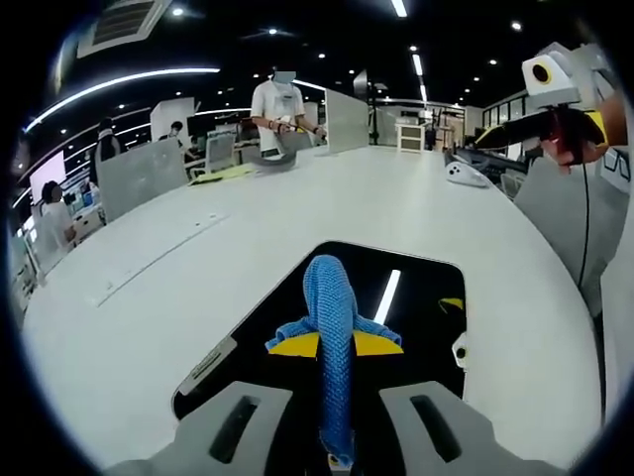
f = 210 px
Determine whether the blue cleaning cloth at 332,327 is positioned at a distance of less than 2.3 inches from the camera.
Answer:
no
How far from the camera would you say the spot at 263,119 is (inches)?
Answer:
around 50.8 inches
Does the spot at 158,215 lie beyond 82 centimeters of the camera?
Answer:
no
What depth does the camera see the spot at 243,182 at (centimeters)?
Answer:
around 59.1 centimeters
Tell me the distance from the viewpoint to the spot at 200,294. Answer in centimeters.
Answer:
around 17.6 centimeters
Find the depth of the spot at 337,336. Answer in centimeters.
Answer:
around 9.7 centimeters
